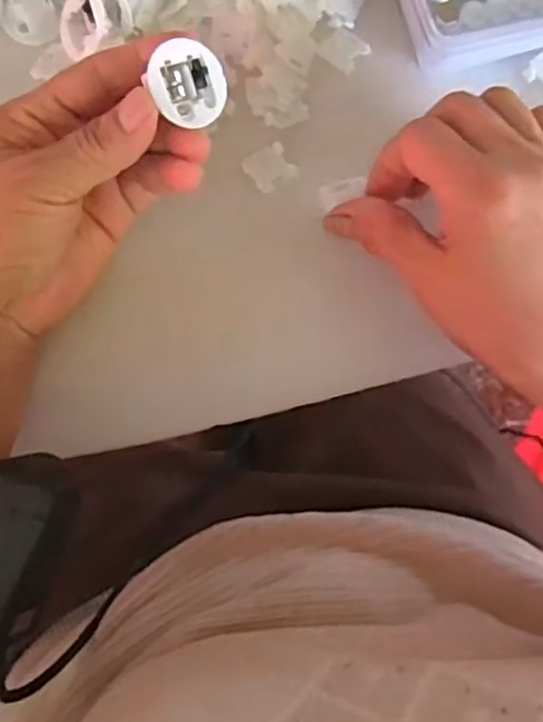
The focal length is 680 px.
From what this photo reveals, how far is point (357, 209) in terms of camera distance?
11.35 inches

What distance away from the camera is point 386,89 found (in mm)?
322

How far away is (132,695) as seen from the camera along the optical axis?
0.871 ft

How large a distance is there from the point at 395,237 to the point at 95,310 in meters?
0.133

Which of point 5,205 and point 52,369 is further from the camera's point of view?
point 52,369

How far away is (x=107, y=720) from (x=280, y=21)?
30.8 centimetres

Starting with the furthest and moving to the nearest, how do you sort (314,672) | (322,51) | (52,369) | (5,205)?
(322,51), (52,369), (314,672), (5,205)

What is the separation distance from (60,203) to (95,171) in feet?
0.059

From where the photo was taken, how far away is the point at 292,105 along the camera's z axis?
0.317 m

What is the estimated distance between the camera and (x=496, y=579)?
342 millimetres

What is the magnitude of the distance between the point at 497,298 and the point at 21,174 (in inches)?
7.10

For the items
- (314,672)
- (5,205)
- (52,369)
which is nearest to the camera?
(5,205)

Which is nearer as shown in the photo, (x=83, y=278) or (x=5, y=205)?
(x=5, y=205)

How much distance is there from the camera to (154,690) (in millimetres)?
264

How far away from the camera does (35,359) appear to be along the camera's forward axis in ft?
0.936

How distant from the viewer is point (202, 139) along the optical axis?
0.251 meters

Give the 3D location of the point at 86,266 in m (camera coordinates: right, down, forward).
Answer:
(-0.078, -0.040, 0.280)

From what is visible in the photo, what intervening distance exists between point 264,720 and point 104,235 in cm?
18.7

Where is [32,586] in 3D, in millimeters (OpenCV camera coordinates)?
(-88, 82, 253)

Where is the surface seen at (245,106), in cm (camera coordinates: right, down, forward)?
(-1.3, -12.2, 31.7)

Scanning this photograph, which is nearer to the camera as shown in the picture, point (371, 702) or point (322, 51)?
point (371, 702)

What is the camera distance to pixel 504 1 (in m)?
0.310

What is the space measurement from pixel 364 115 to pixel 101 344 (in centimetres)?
16.4
